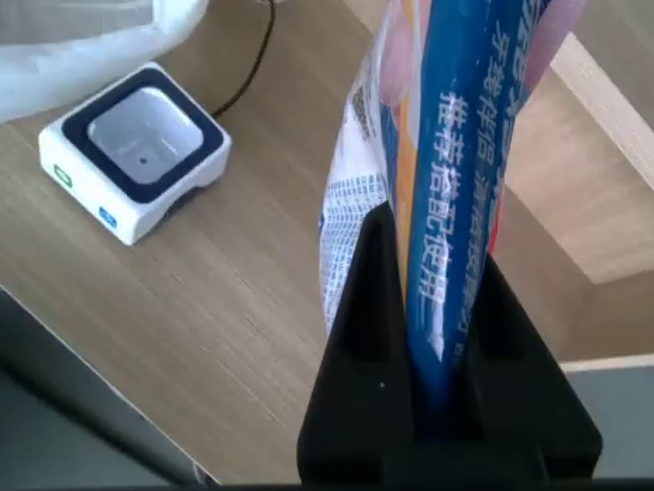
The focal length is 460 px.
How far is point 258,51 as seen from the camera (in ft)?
1.659

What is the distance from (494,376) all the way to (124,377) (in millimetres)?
380

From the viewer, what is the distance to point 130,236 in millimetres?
400

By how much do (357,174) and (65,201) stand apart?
0.360 m

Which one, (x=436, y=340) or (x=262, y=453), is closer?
(x=436, y=340)

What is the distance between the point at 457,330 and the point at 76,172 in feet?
1.264

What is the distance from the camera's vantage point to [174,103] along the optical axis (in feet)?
1.303

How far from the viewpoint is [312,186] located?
48.8 centimetres

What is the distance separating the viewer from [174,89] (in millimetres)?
398

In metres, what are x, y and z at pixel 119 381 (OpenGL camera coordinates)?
(-0.171, -0.112, -0.384)

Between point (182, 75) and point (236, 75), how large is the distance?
0.179 feet

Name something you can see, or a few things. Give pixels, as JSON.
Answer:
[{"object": "scanner", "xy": [136, 151]}]

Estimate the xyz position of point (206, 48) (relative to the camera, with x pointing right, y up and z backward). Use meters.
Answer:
(-0.128, 0.208, -0.484)

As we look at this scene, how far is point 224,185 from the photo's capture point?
0.456 meters

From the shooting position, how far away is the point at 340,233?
136 millimetres

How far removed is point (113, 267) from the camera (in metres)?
0.406

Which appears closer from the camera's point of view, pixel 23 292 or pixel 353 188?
pixel 353 188

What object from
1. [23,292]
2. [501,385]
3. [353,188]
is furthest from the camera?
[23,292]
